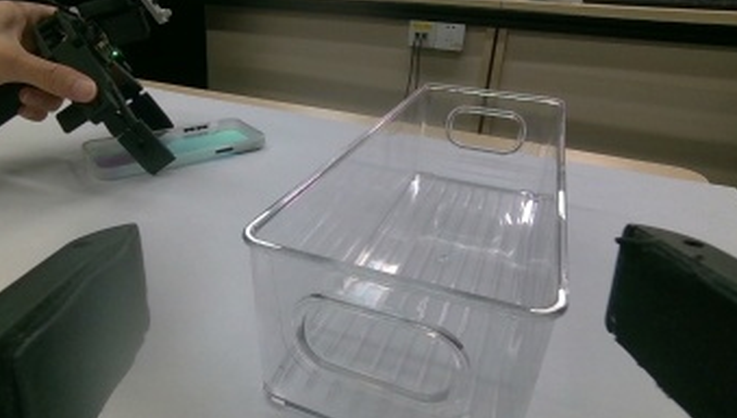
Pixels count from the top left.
Q: distance camera the point at (257, 345)
1) 11.7 centimeters
2) 6.6 centimeters
3) 20.8 centimeters
A: 3
Q: For the log: distance between the point at (564, 48) and the point at (309, 227)?
1) 90.7 centimeters
2) 144.3 centimeters
3) 229.6 centimeters
4) 365.2 centimeters
A: 2
Q: If I'm looking through this camera, how far away is the point at (309, 227)?
1) 5.5 centimeters
2) 13.0 centimeters
3) 20.0 centimeters
4) 8.5 centimeters
A: 3
Q: distance from camera to the point at (594, 275)?
1) 52.1 centimeters
2) 27.8 centimeters
3) 14.8 centimeters
4) 7.9 centimeters
A: 2
Q: Tell me how far into the scene the point at (511, 164) sits, measured from the camera.
1) 52.6 centimeters
2) 36.1 centimeters
A: 2
Q: depth check: the point at (116, 144) beyond the point at (561, 81)?
1) Yes
2) No
A: 2
